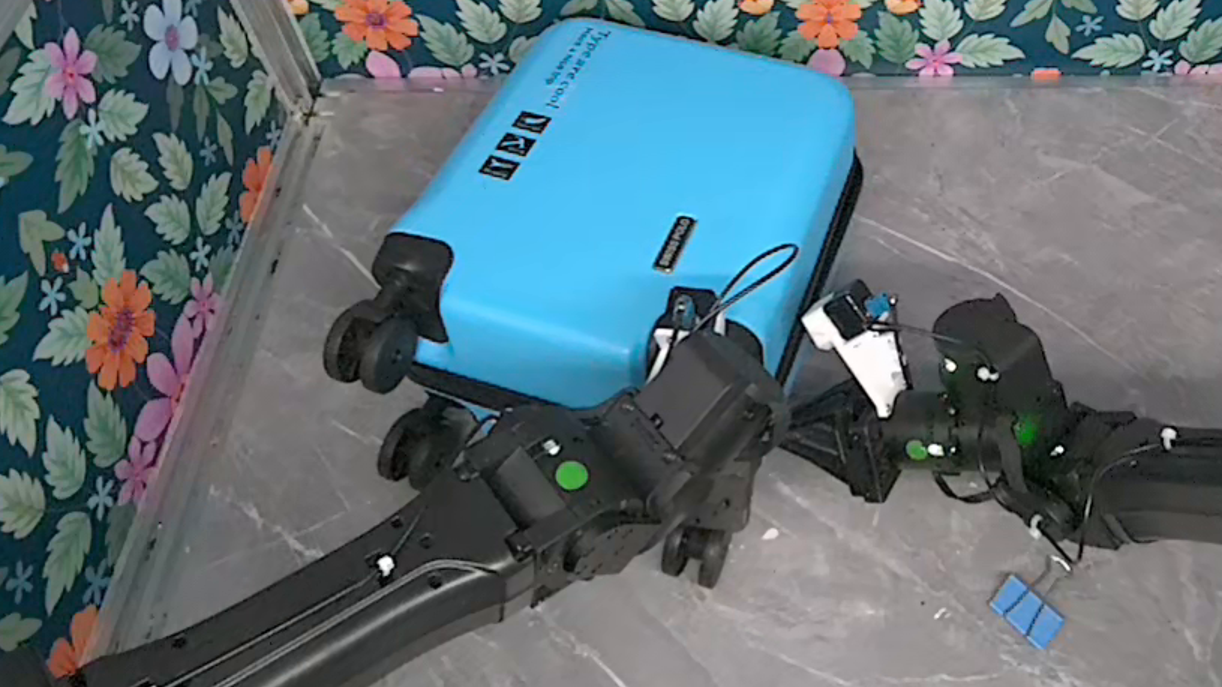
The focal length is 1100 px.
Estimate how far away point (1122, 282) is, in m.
1.075
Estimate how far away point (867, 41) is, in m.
1.220
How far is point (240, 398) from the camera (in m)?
0.984
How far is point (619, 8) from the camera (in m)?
1.183
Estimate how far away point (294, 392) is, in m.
0.991
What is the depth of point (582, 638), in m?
0.852
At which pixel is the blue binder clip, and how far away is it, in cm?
(1012, 600), 85.4 cm
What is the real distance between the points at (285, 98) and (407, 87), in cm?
13.4
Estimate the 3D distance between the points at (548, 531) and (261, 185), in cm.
84.4
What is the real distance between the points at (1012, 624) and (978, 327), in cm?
29.1
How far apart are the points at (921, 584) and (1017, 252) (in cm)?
34.9
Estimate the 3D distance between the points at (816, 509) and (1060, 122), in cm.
51.8
